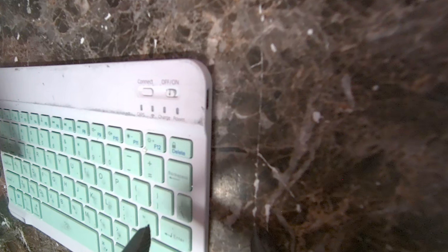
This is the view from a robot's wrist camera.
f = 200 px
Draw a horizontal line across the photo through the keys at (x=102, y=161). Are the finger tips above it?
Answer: No.
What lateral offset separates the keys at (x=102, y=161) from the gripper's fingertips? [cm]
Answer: Looks like 6.5cm left.
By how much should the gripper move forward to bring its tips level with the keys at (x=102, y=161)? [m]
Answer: The keys at (x=102, y=161) is 0.044m ahead.
